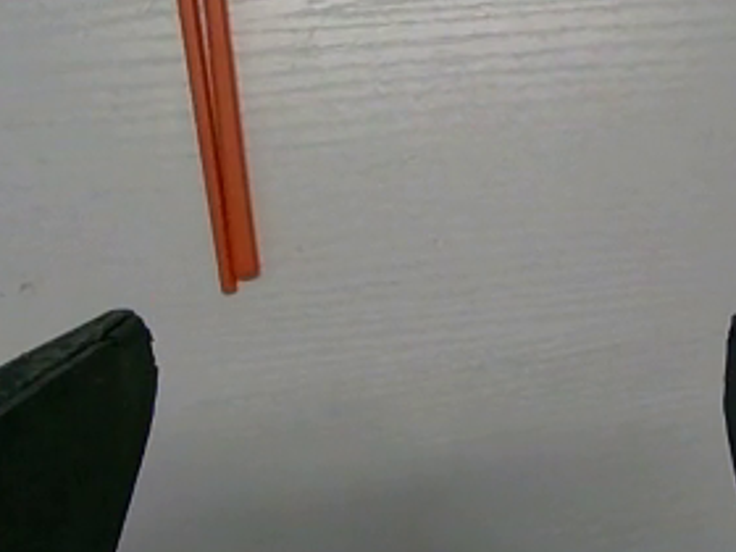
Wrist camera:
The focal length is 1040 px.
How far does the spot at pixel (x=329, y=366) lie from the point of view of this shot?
0.295 m
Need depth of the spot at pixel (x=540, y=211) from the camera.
0.291 m
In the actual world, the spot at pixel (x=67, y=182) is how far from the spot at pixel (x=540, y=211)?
0.132 m
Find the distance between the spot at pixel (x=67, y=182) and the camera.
0.293 m
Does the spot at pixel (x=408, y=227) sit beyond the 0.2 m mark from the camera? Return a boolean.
true
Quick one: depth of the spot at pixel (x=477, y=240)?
0.292 m
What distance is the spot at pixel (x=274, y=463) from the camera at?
0.297 m
